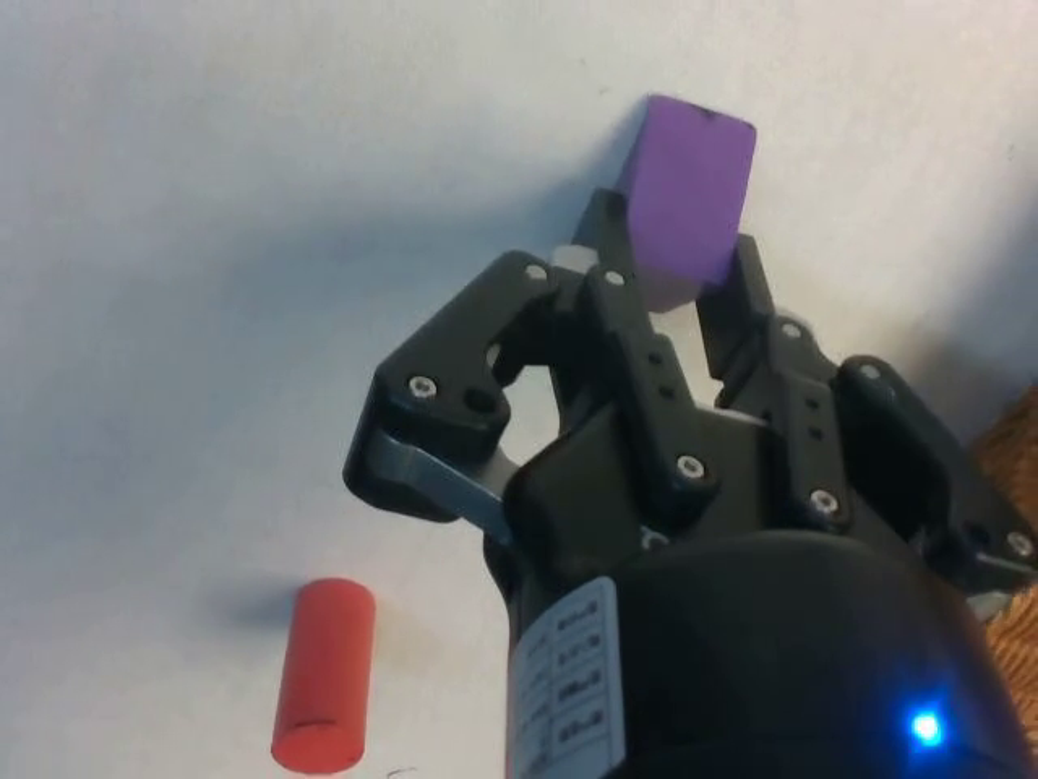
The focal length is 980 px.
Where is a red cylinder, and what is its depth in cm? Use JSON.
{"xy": [326, 677], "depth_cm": 32.1}
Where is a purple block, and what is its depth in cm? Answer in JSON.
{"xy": [686, 171], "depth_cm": 24.9}
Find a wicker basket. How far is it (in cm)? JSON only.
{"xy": [1007, 453], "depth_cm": 30.0}
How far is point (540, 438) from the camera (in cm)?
31.4
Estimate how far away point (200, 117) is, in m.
0.241
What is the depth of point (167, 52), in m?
0.230
